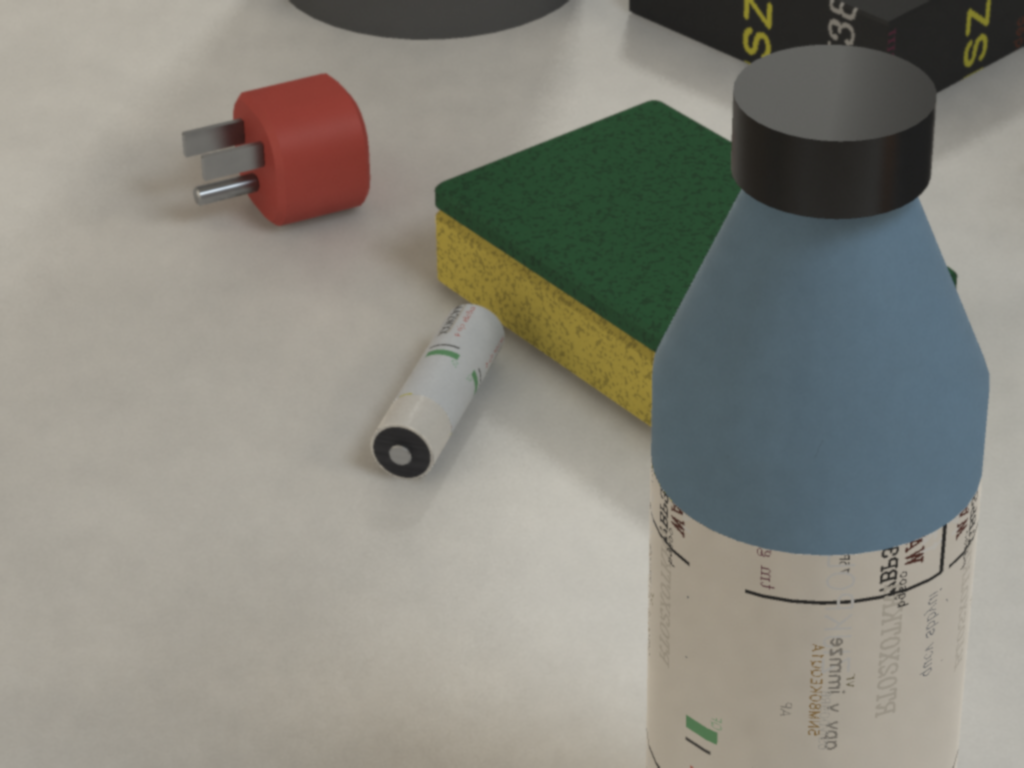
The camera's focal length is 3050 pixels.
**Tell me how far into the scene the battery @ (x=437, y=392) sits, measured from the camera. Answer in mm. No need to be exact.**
Roughly 654 millimetres.

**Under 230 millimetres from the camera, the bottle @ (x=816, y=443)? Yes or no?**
No.

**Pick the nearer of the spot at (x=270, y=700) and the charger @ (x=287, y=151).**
The spot at (x=270, y=700).

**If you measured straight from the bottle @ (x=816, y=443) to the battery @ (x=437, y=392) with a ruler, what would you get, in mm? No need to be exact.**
Roughly 208 millimetres.

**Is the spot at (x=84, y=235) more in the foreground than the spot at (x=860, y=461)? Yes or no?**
No.

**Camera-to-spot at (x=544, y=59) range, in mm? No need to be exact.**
Roughly 810 millimetres.

